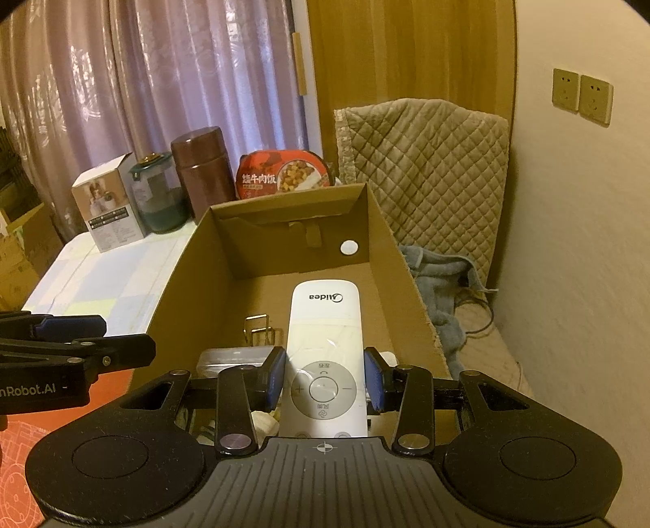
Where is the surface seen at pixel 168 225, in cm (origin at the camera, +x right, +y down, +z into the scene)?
(-33.9, -12.3, 59.7)

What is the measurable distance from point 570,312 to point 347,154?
61.2 cm

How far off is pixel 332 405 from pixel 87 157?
187.2 cm

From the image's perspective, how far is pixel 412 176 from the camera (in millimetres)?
614

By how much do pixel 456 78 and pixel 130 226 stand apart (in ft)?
2.653

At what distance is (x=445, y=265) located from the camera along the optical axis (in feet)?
2.308

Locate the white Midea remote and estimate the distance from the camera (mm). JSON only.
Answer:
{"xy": [323, 325], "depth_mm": 151}

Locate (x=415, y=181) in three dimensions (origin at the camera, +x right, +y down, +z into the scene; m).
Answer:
(0.200, -0.220, 0.622)

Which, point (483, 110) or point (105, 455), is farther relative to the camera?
point (483, 110)

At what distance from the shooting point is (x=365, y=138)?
0.565 m

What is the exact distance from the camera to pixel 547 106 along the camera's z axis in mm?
456

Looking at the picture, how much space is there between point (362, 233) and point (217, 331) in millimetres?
233

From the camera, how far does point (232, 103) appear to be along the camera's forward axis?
118.9 centimetres

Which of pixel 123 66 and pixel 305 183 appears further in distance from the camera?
pixel 123 66

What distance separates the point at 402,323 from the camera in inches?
10.70

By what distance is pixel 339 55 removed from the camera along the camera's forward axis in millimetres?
495

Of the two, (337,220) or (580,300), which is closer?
(337,220)

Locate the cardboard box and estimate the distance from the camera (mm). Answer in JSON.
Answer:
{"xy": [389, 243], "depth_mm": 288}

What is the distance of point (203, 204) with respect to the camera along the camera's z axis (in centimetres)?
57.6
